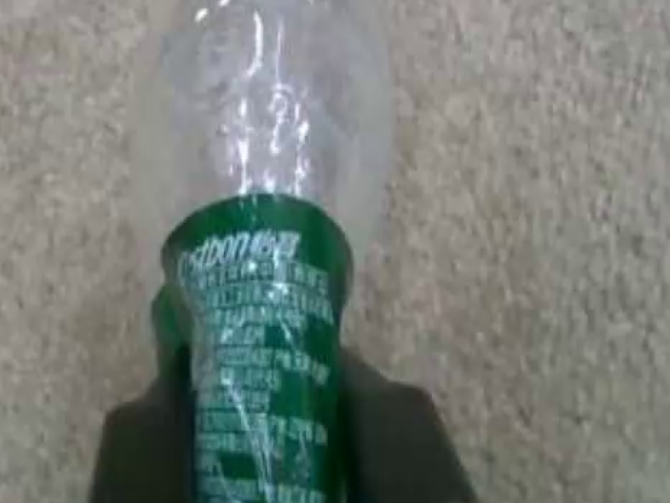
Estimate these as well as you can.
Estimate depth: point [315, 114].
(A) 3.6 centimeters (B) 13.3 centimeters (C) 7.0 centimeters
Answer: B
What depth does the camera see point [168, 330] at?
(A) 12.4 centimeters (B) 8.1 centimeters
Answer: A
Which is the far one, point [111, 382] or point [474, 35]?
(A) point [111, 382] (B) point [474, 35]
Answer: B
